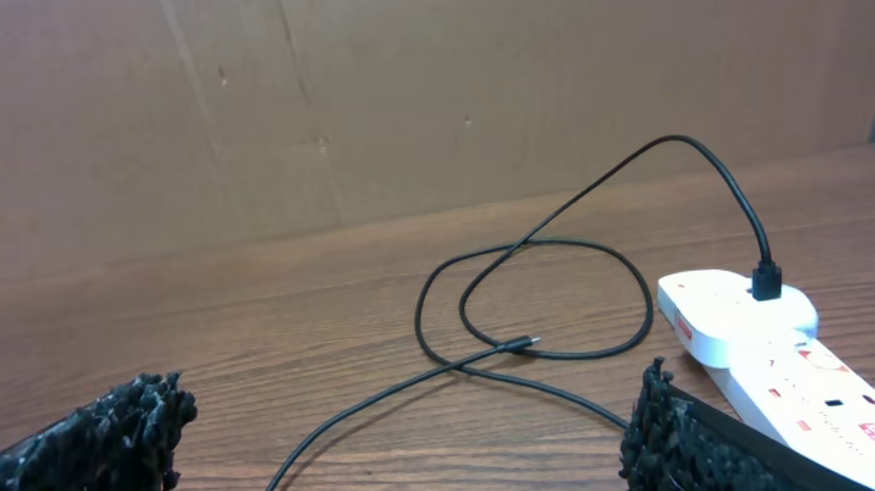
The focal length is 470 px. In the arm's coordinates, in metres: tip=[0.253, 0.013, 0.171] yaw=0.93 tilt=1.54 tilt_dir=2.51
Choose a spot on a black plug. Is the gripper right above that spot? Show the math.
Black plug: at (767, 274)
Going straight down, the gripper lands: below the picture
Offset right in the picture ≈ 0.191 m
Offset up in the picture ≈ 0.164 m
Picture right, in the arm's axes = (cos(yaw), sin(yaw)) = (cos(0.93), sin(0.93)) = (0.598, 0.802)
Picture up, in the arm's axes = (-sin(yaw), cos(yaw)) = (-0.802, 0.598)
Move = offset right × picture right + offset up × picture up = 0.191 × (0.598, 0.802) + 0.164 × (-0.802, 0.598) = (-0.017, 0.251) m
Target = tip + move = (0.253, 0.013) + (-0.017, 0.251) = (0.236, 0.264) m
Distance to move = √((-0.017)² + 0.251²) = 0.252 m
Lined up (within 0.02 m)? 0.252 ≥ 0.02, so no
